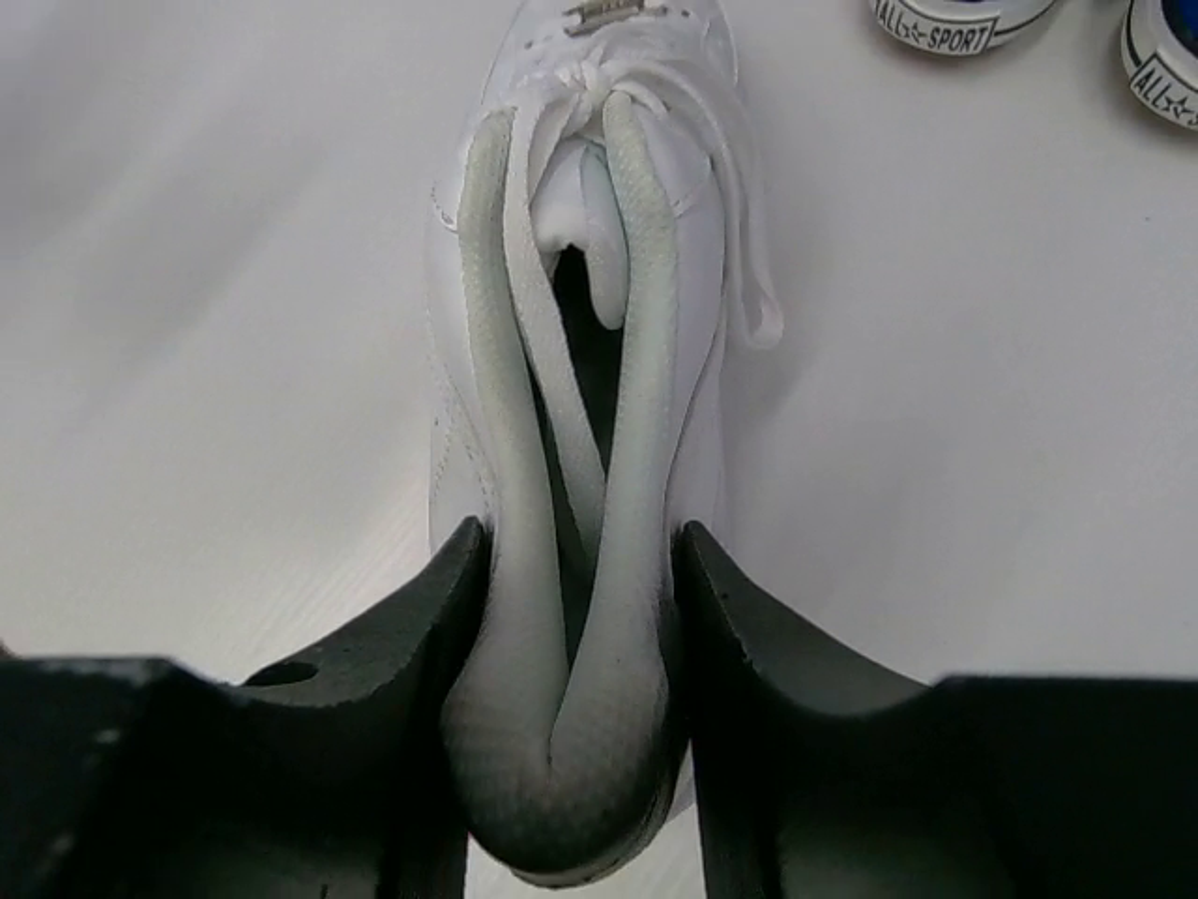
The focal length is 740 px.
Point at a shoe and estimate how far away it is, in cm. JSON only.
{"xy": [596, 261], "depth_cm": 13.0}
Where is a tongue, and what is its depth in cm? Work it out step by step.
Location: (575, 214)
Edge pixels: (558, 149), (601, 322)
Apparent size = sqrt((601 - 558)^2 + (322 - 149)^2) = 178 px
Actual size ≈ 3.2 cm
Distance from the camera = focal length * actual size / apparent size = 740 * 3.2 / 178 = 13.3 cm
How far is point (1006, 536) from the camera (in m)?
0.225
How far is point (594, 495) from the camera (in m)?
0.125
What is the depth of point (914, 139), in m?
0.262
